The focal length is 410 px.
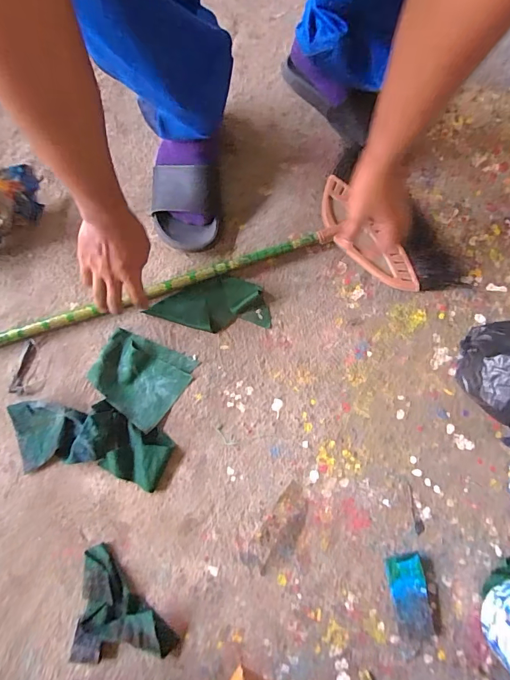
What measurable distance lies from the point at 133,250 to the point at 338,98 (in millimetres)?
410

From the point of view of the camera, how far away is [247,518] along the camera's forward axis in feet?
1.95

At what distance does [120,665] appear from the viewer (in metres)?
0.56

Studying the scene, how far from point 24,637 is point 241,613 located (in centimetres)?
30.3

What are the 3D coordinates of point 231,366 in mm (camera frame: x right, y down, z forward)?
(-37, 41, 642)

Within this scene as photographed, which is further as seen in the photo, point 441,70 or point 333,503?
point 333,503

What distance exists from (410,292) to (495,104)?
15.03 inches

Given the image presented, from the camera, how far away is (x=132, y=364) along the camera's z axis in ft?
2.10

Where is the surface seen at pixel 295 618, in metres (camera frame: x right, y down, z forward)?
(0.055, 0.380, 0.561)

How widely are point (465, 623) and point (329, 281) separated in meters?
0.51

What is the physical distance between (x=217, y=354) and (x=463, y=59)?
1.508 ft

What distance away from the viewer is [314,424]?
617 mm

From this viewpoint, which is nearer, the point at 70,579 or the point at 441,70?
the point at 441,70

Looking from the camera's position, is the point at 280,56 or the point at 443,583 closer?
the point at 443,583

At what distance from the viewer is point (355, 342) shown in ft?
2.10

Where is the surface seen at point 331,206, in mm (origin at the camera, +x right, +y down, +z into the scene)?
(124, -216, 669)

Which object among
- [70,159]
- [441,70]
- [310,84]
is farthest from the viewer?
[310,84]

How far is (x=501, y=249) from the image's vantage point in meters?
0.66

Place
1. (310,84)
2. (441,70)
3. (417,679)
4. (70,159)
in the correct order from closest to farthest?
1. (441,70)
2. (70,159)
3. (417,679)
4. (310,84)

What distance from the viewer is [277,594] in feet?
1.87

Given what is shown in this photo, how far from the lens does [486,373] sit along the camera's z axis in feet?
1.83

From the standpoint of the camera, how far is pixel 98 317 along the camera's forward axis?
66.4cm

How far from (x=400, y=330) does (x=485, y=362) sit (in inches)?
5.00
